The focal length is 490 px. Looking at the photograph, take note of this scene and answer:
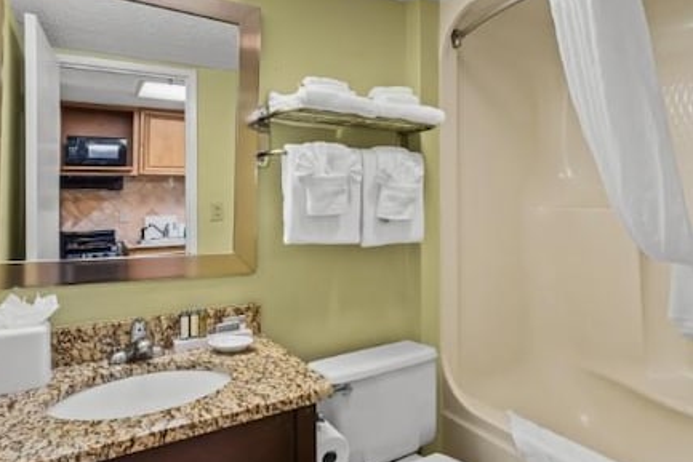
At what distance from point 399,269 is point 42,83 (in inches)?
56.0

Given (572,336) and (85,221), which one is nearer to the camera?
(85,221)

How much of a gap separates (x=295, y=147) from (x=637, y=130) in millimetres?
1063

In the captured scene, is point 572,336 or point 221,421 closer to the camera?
point 221,421

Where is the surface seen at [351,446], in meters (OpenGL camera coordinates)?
(0.02, -0.74, -1.70)

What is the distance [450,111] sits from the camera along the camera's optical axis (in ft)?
6.95

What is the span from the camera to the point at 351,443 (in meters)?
1.70

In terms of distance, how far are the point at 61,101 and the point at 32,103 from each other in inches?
2.9

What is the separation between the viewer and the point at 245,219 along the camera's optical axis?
70.3 inches

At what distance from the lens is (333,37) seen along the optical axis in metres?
1.96

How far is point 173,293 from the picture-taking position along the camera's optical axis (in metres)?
1.68

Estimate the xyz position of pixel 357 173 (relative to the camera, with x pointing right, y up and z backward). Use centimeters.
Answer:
(5, 21, -183)

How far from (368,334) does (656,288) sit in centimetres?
129

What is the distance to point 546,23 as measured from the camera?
2.37 metres

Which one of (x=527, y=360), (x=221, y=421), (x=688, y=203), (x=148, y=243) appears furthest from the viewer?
(x=527, y=360)

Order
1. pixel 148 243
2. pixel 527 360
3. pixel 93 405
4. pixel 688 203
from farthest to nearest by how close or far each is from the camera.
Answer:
pixel 527 360 → pixel 688 203 → pixel 148 243 → pixel 93 405

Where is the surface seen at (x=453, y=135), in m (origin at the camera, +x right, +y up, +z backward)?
(0.48, 0.42, -2.13)

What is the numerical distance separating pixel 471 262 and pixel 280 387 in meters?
1.24

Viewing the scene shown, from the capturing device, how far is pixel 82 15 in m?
1.55

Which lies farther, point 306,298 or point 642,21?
point 306,298

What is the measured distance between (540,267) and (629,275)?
1.37ft

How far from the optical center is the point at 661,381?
2059 millimetres

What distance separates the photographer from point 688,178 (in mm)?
2054
